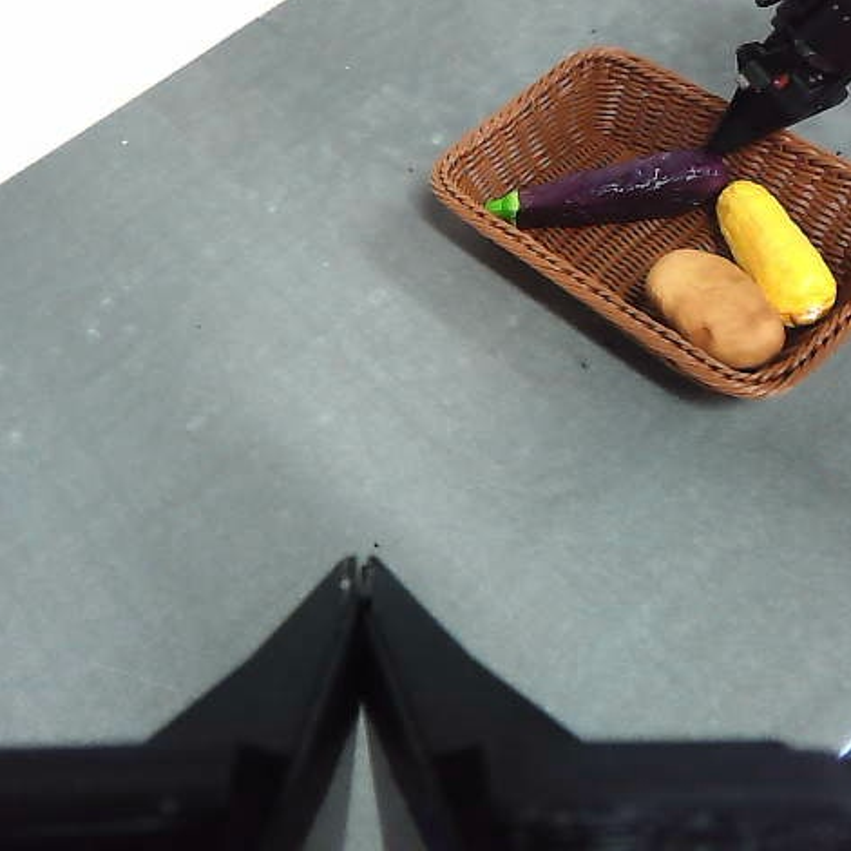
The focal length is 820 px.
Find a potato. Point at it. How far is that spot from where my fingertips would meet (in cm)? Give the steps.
Where the fingertips would meet: pixel (359, 584), depth ~ 13.3 cm
Potato: pixel (701, 290), depth ~ 50.4 cm
Ahead = object depth - fingertip depth = 50.4 - 13.3 = 37.1 cm
Right of the fingertips ~ 20.9 cm
Down from the fingertips ~ -10.5 cm
Straight-line distance = sqrt(ahead**2 + right**2 + down**2) = sqrt(37.1**2 + 20.9**2 + (-10.5)**2) = 43.9 cm
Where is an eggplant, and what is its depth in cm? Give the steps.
Pixel: (661, 185)
Edge pixels: (602, 170), (614, 221)
Size in pixels = sqrt((614 - 602)**2 + (221 - 170)**2) = 52 px
True size ~ 3.6 cm
Depth = focal length * true size / size in pixels = 820 * 3.6 / 52 = 56.8 cm
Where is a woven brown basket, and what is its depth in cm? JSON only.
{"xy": [609, 107], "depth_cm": 65.2}
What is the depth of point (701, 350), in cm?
49.8
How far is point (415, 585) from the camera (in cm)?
50.5
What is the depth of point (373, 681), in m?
0.104
